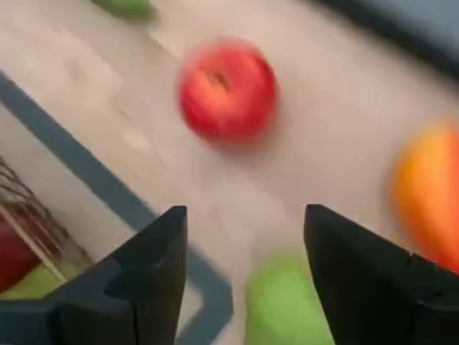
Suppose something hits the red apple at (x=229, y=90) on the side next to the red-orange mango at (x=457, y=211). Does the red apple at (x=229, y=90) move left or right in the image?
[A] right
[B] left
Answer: [B]
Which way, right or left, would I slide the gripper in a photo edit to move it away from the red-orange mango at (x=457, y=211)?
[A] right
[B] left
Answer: [B]
